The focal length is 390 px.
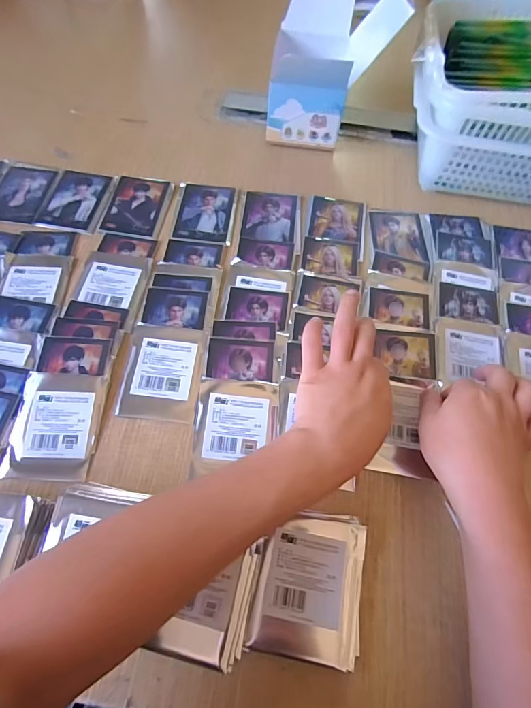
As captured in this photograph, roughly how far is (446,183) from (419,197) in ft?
0.124

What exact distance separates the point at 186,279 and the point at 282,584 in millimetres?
330

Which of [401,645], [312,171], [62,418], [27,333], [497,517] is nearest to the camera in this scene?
[497,517]

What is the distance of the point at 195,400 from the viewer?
0.400 metres

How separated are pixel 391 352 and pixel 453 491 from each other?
6.67 inches

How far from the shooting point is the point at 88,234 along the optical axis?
497 millimetres

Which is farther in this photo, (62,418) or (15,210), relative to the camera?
(15,210)

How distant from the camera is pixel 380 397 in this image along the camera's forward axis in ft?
1.090

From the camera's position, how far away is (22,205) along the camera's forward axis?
513 mm

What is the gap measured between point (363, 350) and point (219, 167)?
1.250 feet

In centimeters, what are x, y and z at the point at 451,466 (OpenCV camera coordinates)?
(14.3, 8.7, 30.4)

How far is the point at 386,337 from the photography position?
436 mm

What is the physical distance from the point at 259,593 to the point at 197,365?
0.710ft

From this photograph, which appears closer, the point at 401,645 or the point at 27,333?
the point at 401,645

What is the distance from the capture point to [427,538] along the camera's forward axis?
354 millimetres

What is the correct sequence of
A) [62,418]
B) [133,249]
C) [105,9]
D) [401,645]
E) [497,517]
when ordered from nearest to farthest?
[497,517] < [401,645] < [62,418] < [133,249] < [105,9]

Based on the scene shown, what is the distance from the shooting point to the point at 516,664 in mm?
256

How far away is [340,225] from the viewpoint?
0.518 metres

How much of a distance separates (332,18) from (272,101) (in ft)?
0.515

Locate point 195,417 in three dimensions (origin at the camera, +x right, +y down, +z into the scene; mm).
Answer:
(-70, 63, 392)

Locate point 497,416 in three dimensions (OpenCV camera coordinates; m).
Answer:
(0.187, 0.050, 0.318)

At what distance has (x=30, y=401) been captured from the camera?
1.289 feet

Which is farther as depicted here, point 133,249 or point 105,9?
point 105,9
